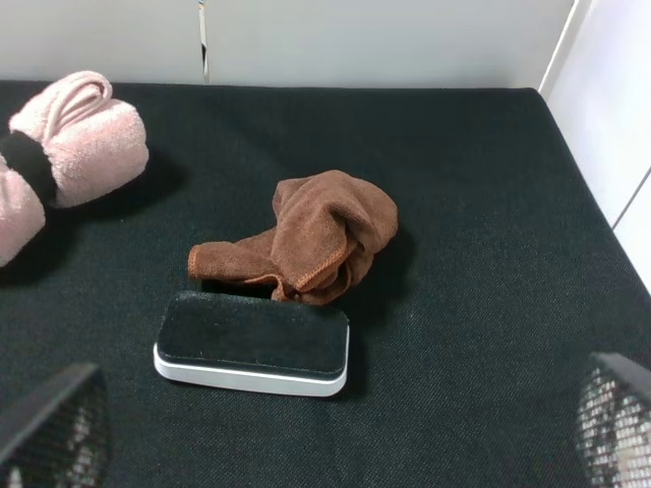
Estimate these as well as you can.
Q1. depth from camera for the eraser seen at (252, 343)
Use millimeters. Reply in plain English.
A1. The z-distance from the camera to the eraser seen at (252, 343) is 409 mm.

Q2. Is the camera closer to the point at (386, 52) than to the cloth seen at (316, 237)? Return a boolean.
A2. False

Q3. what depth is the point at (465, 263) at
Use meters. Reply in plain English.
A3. The point at (465, 263) has a depth from the camera of 0.519 m.

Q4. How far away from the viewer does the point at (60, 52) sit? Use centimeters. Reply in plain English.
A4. Measured from the camera, the point at (60, 52) is 63.7 cm away.

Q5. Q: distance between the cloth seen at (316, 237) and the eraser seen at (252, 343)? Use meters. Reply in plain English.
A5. The direct distance between the cloth seen at (316, 237) and the eraser seen at (252, 343) works out to 0.082 m.

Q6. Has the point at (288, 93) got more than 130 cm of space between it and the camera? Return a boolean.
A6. False

